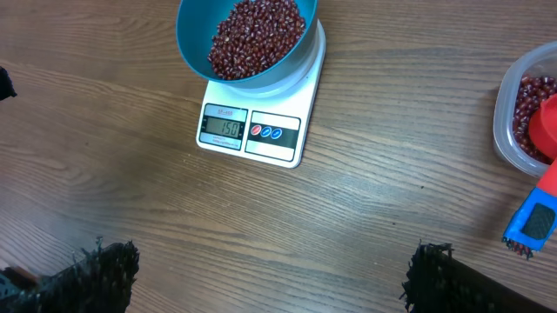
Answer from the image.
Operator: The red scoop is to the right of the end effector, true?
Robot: yep
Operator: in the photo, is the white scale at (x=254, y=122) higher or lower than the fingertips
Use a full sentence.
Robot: In the photo, the white scale at (x=254, y=122) appears higher than the fingertips.
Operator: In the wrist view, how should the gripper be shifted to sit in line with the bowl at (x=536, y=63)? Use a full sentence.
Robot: Before approaching the bowl at (x=536, y=63), the arm must first move 224 mm right and 42 mm up.
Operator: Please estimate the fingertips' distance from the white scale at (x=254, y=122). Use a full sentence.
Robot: The separation between the fingertips and the white scale measures 287 mm.
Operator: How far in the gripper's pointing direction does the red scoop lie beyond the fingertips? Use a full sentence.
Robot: Looking down the gripper's axis, the fingertips are behind the red scoop by 152 mm.
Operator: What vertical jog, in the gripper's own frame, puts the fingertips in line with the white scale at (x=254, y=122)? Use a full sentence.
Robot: The up/down move of the end effector in its own frame that lines it up with the white scale at (x=254, y=122) is 43 mm down.
